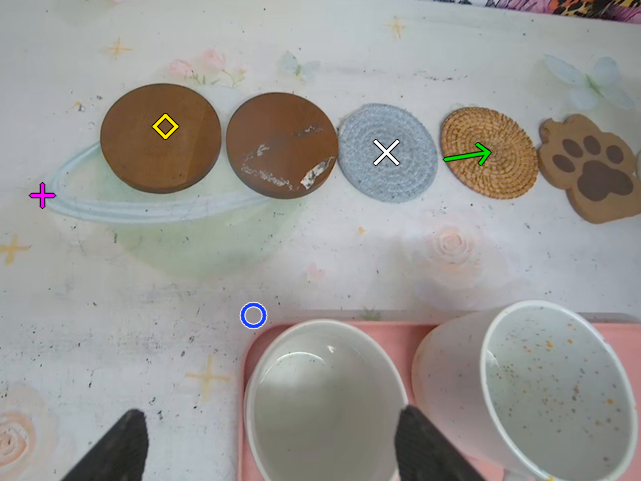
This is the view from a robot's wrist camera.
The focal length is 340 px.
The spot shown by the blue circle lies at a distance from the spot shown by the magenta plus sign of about 207 millimeters.
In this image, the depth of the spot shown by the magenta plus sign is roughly 262 millimeters.
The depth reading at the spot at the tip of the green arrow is 386 millimeters.
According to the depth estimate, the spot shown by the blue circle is 272 millimeters from the camera.
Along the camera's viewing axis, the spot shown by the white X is 352 millimeters out.
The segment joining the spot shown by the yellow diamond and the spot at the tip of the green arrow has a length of 331 millimeters.
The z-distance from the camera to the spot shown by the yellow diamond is 299 millimeters.
